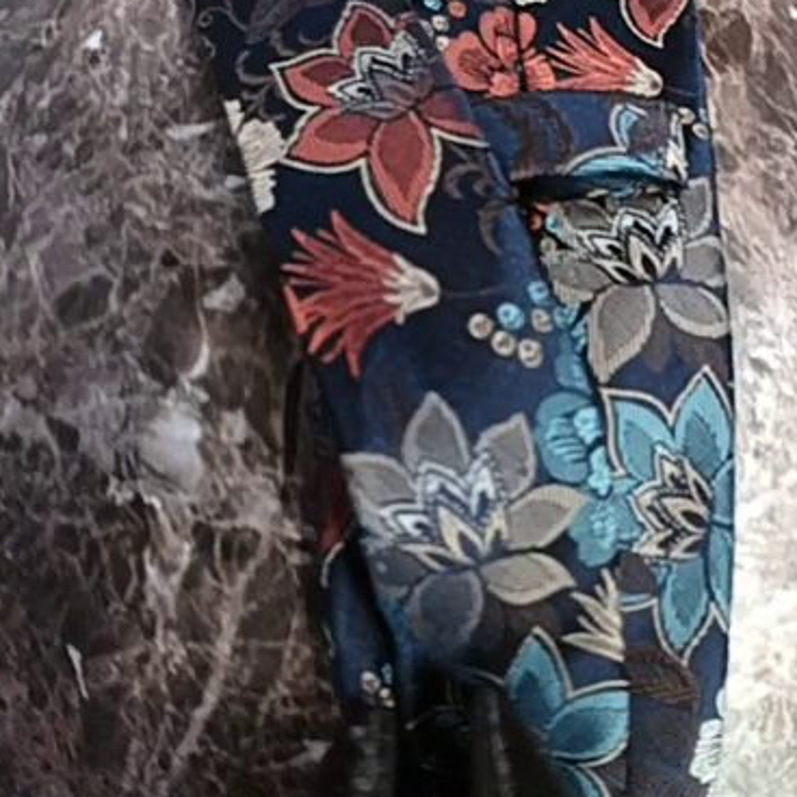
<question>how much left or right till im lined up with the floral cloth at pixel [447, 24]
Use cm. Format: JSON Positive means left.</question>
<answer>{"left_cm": -0.2}</answer>
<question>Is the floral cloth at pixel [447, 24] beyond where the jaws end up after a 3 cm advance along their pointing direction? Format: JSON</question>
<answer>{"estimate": true}</answer>
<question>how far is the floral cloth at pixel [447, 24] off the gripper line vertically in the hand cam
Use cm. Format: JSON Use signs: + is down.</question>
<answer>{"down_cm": -8.7}</answer>
